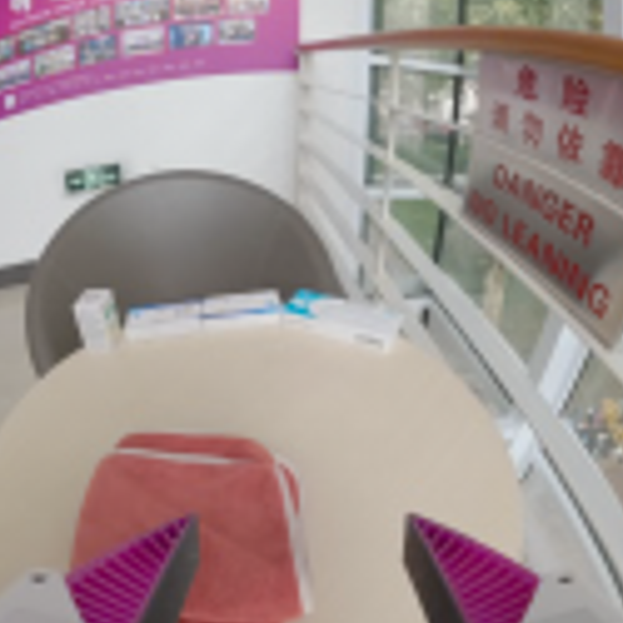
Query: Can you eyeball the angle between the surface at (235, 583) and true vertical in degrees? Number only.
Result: 66
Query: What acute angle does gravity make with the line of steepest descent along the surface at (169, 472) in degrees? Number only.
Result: 84
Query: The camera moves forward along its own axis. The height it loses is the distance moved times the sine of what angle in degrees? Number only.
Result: 33
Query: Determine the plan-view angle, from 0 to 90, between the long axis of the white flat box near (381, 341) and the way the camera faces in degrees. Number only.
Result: 71
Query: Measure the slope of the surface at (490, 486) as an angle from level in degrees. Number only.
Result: 0
